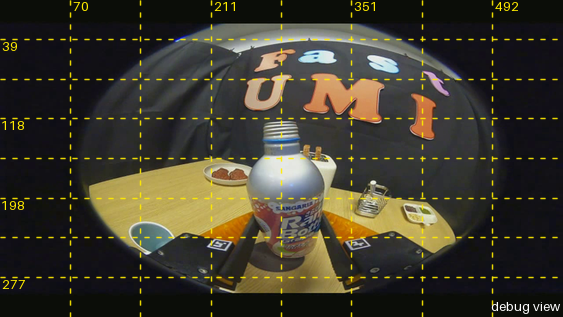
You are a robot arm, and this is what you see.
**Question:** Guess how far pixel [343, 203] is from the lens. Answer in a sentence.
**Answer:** I'd say 47.4 centimeters.

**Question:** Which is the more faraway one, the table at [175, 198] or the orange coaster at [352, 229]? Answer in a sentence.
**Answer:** The table is the farther one.

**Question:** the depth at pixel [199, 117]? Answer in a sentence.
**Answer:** It's 75.7 centimeters away.

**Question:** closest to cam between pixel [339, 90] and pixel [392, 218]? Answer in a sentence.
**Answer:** I'd say pixel [392, 218].

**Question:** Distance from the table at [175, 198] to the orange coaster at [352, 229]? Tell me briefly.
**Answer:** Roughly 44.4 centimeters.

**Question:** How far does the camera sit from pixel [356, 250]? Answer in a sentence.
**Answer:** Pixel [356, 250] sits about 6.4 centimeters away.

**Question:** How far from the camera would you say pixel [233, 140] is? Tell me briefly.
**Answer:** Depth: 91.1 centimeters.

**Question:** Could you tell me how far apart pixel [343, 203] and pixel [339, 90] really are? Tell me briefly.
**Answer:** About 58.8 centimeters apart.

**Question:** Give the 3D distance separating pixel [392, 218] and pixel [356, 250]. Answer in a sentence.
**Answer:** That's roughly 47.7 centimeters.

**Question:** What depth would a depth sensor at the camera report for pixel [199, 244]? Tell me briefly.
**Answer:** Around 6.5 centimeters.

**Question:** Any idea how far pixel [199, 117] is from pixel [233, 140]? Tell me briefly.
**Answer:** Estimated: 30.2 centimeters.

